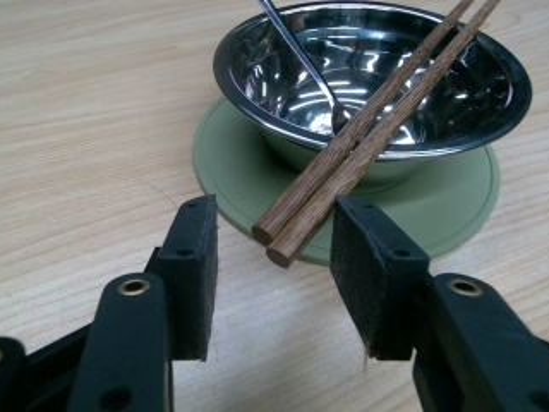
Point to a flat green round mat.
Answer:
[457, 198]

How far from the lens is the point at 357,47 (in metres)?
0.262

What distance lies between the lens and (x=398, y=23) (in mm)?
254

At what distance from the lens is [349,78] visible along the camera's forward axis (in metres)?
0.269

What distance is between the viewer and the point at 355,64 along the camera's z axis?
26.6cm

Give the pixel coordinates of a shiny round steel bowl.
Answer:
(467, 95)

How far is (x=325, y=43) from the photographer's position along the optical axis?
0.851 ft

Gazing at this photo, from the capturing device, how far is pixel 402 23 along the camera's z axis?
25.3 cm

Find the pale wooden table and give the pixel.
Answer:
[36, 155]

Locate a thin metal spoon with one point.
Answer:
[299, 59]
